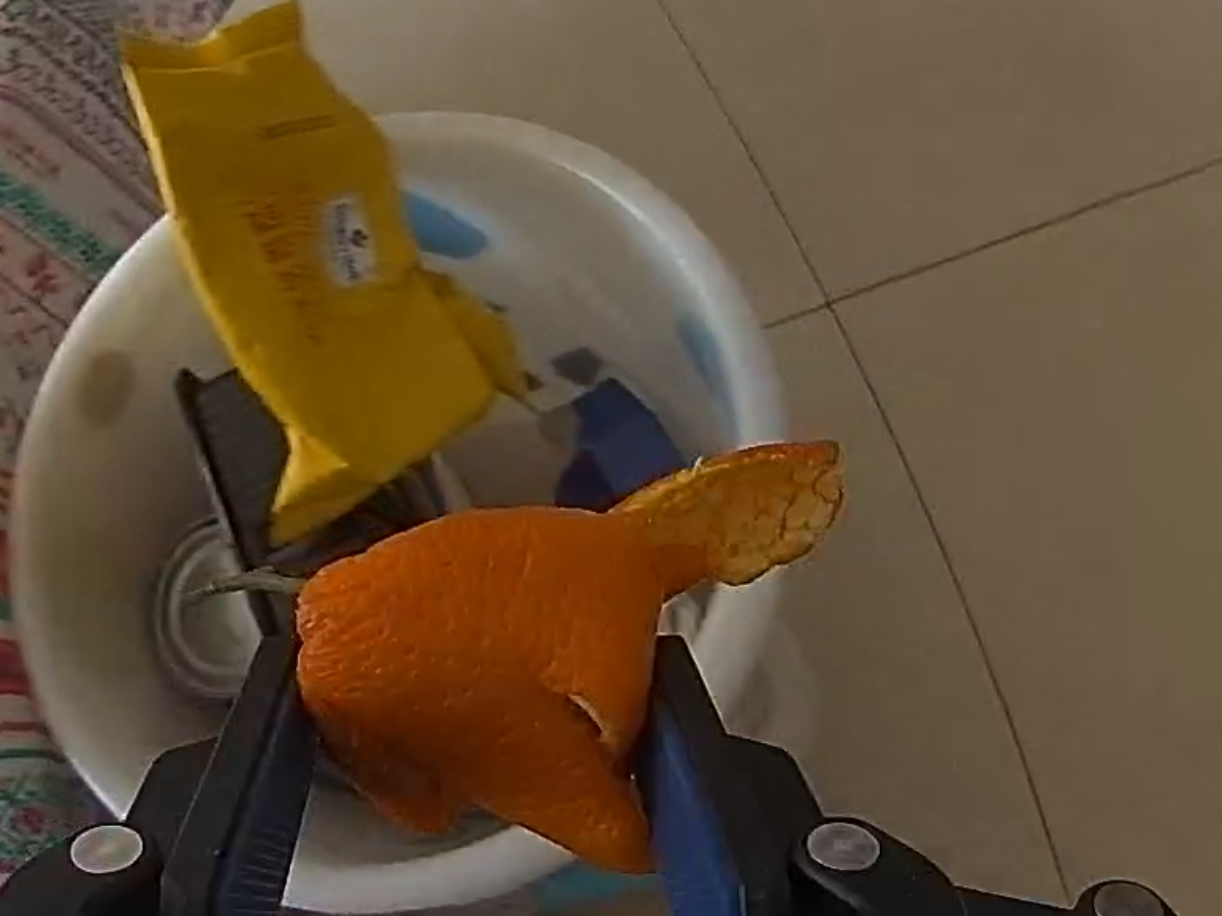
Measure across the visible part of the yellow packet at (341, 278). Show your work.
Real size ≈ 11.5 cm
Edges: (255, 11), (405, 475)
Size in pixels = √((405 - 255)² + (475 - 11)²) = 488 px
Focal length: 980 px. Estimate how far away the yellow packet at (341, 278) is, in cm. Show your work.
Depth = focal length · real size / size in pixels = 980 · 11.5 / 488 = 23.1 cm
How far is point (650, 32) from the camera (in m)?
0.622
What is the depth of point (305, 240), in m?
0.216
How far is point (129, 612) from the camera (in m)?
0.249
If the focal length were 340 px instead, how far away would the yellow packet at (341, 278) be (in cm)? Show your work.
Depth = focal length · real size / size in pixels = 340 · 11.5 / 488 = 8.0 cm
